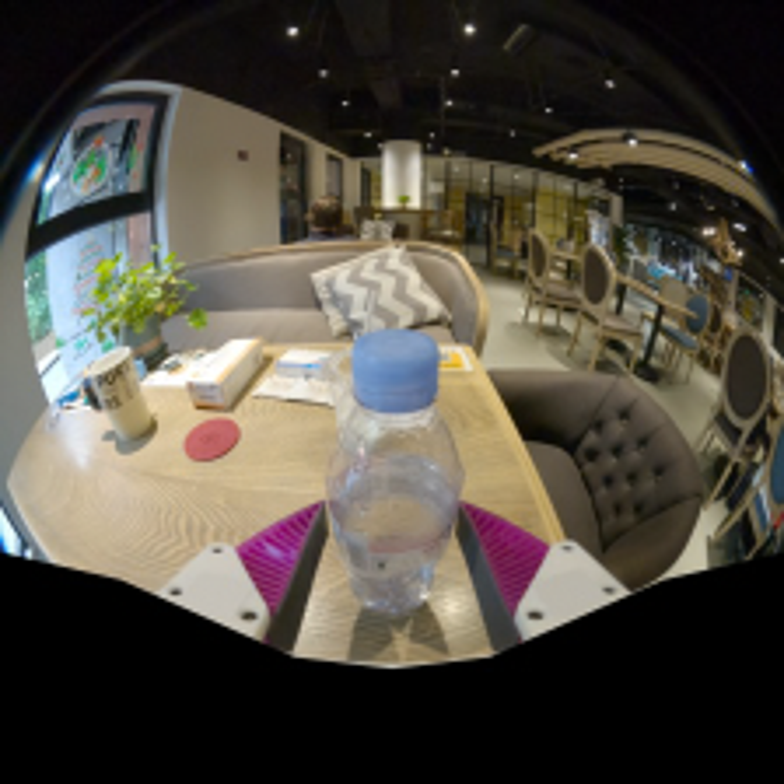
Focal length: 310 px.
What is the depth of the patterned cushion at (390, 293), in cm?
128.2
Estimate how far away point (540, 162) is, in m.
4.151
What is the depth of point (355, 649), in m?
0.169
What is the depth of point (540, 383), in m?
0.707
